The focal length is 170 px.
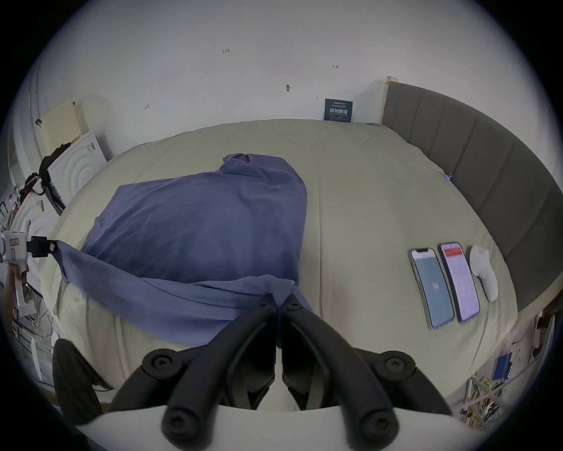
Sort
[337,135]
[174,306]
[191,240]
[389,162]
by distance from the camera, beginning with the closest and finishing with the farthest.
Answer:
[174,306]
[191,240]
[389,162]
[337,135]

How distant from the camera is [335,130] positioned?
0.62 metres

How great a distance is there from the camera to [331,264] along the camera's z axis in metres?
0.24

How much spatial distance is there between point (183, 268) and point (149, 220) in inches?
6.48

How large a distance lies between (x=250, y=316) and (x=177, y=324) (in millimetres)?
153

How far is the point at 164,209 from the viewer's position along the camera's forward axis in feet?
1.00

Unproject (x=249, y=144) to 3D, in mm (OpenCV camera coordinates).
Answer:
(-114, -286, 533)

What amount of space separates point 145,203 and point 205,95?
84.9 centimetres

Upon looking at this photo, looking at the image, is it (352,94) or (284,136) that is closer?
(284,136)

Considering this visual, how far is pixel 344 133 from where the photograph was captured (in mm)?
595

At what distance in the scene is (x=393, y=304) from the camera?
189mm

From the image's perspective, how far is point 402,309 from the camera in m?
0.18

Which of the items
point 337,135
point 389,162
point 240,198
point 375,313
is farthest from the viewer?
point 337,135

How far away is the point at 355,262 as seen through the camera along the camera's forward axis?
0.777ft

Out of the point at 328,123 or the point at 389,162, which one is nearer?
the point at 389,162

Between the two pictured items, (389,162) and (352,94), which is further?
(352,94)

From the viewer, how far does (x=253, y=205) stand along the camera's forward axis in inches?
11.62

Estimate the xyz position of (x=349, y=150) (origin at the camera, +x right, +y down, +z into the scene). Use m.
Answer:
(0.220, -0.245, 0.478)

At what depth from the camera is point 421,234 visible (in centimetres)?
25.8

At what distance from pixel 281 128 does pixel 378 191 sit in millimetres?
518

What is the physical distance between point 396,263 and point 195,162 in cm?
59.3

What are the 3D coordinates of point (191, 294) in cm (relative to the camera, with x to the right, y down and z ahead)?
(-10.5, 8.0, 16.5)

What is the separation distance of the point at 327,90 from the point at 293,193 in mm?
875
